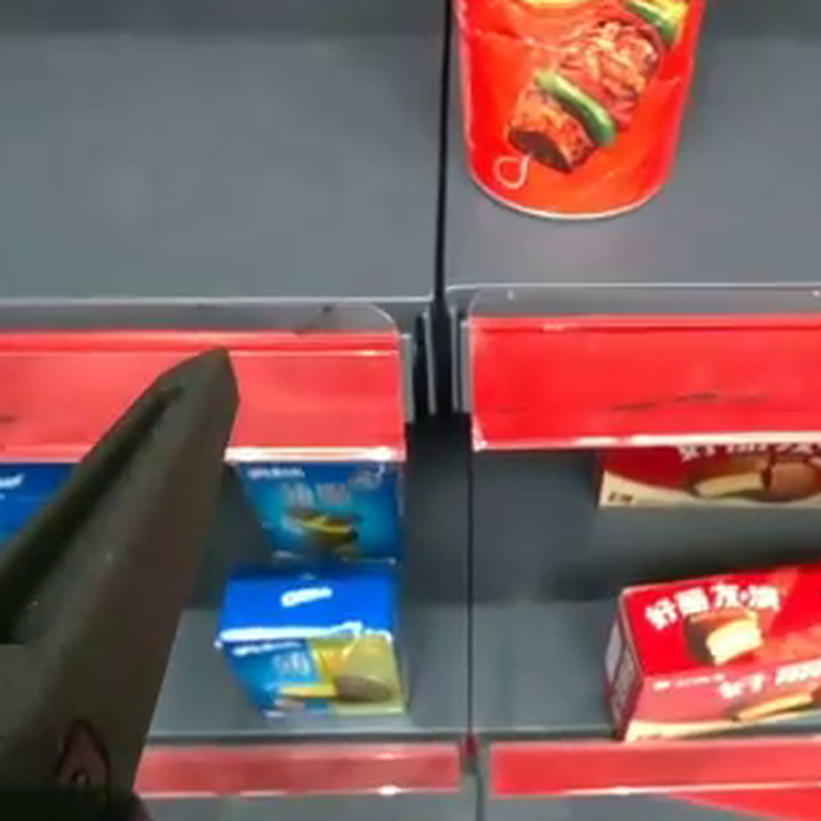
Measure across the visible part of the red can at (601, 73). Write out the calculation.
Real size ~ 6.4 cm
Edge pixels: (461, 73), (691, 73)
Size in pixels = 691 - 461 = 230 px
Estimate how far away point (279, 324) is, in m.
0.249
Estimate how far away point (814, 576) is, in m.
0.516
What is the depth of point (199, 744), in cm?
56.6
